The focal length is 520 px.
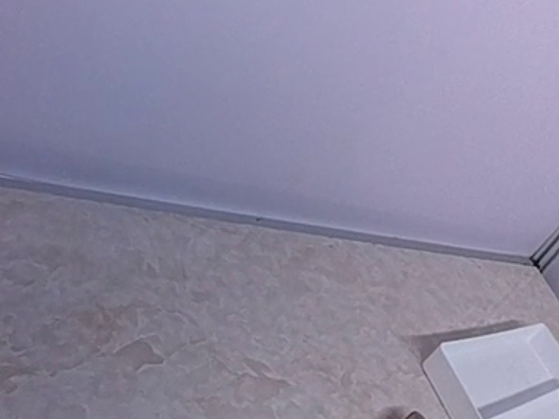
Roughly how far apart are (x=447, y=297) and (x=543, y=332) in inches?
6.58

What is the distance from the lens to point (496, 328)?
0.700 meters

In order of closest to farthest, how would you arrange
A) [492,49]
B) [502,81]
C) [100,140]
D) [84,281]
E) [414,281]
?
[84,281] → [100,140] → [492,49] → [502,81] → [414,281]

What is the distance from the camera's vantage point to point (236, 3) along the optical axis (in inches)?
18.63

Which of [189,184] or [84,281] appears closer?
[84,281]

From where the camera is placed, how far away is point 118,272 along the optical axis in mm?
480

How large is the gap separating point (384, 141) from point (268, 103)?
0.570ft

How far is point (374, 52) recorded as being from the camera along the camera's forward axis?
1.827 feet

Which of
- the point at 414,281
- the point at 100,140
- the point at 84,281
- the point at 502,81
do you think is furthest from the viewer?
the point at 414,281

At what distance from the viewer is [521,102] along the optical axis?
0.676m

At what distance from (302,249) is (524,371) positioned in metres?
0.364

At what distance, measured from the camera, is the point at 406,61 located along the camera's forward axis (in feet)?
1.891

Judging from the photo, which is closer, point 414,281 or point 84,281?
point 84,281

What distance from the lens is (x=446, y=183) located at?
744 millimetres

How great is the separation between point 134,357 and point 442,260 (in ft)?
1.690

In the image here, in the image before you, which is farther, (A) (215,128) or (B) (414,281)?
(B) (414,281)

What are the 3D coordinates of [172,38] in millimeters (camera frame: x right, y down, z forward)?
(-102, -166, 480)

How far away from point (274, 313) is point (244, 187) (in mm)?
177

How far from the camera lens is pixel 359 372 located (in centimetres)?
52.2

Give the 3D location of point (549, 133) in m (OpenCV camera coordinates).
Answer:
(0.427, -0.117, 0.739)

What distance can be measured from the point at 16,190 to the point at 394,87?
44.3 cm

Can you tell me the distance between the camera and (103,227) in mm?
516

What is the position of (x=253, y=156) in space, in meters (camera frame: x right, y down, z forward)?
(-0.030, -0.062, 0.611)
